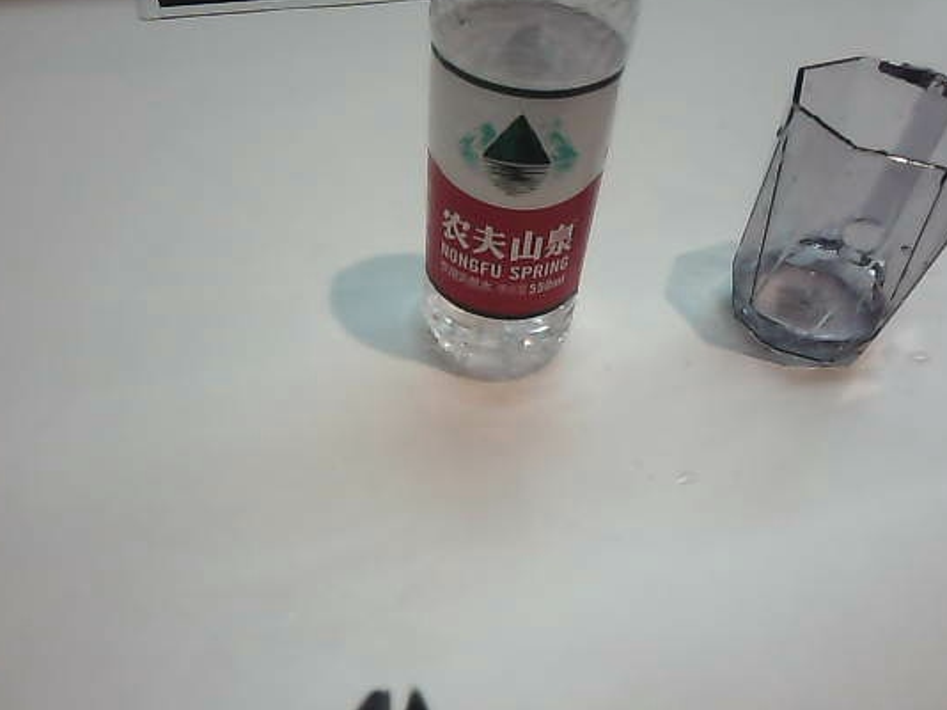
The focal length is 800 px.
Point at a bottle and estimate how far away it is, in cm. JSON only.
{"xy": [527, 45], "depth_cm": 23.4}
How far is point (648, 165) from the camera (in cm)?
45.2
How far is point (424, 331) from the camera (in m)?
0.353
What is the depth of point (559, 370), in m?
0.342
